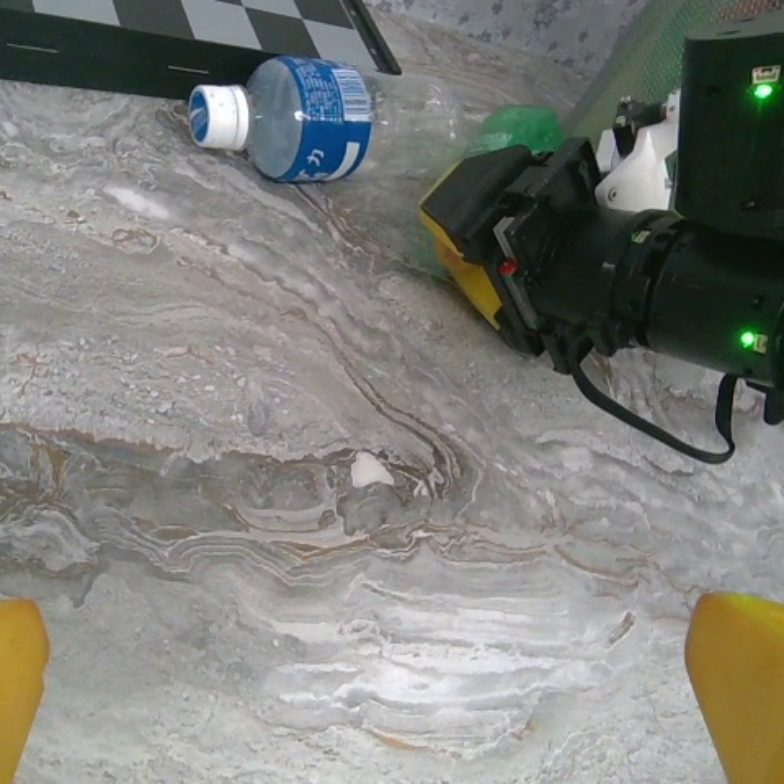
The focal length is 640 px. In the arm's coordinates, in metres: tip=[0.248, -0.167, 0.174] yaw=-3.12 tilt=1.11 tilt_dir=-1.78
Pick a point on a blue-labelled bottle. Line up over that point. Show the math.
Blue-labelled bottle: pixel (311, 121)
Going straight down, the gripper lands at: (164, 749)
Gap right in the picture ≈ 0.014 m
Gap up in the picture ≈ 0.278 m
Picture right, in the arm's axes = (cos(yaw), sin(yaw)) = (cos(-3.12), sin(-3.12)) = (-1.000, -0.022)
Picture up, in the arm's axes = (-sin(yaw), cos(yaw)) = (0.022, -1.000)
Move = gap right × picture right + gap up × picture up = 0.014 × (-1.000, -0.022) + 0.278 × (0.022, -1.000) = (-0.008, -0.278) m
Goal = tip + move = (0.248, -0.167) + (-0.008, -0.278) = (0.240, -0.445) m
Length of the move = √((-0.008)² + (-0.278)²) = 0.278 m
Lined up before moving (within 0.02 m)? 0.278 ≥ 0.02, so no
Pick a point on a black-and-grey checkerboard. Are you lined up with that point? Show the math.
Black-and-grey checkerboard: pixel (307, 28)
Going straight down, the gripper lands at: (164, 749)
Gap right in the picture ≈ 0.009 m
Gap up in the picture ≈ 0.390 m
Picture right, in the arm's axes = (cos(yaw), sin(yaw)) = (cos(-3.12), sin(-3.12)) = (-1.000, -0.022)
Picture up, in the arm's axes = (-sin(yaw), cos(yaw)) = (0.022, -1.000)
Move = gap right × picture right + gap up × picture up = 0.009 × (-1.000, -0.022) + 0.390 × (0.022, -1.000) = (0.000, -0.390) m
Goal = tip + move = (0.248, -0.167) + (0.000, -0.390) = (0.248, -0.557) m
Length of the move = √(0.000² + (-0.390)²) = 0.390 m
Lined up (within 0.02 m)? 0.390 ≥ 0.02, so no
